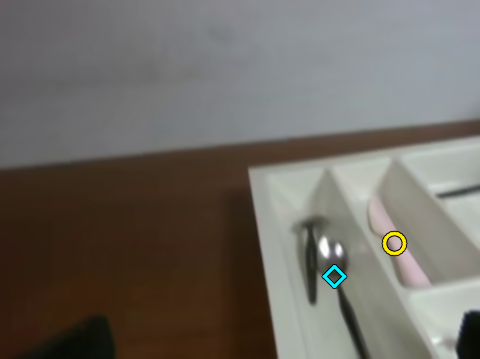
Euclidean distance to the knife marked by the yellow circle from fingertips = 29.5 centimeters
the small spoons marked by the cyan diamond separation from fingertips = 25.0 centimeters
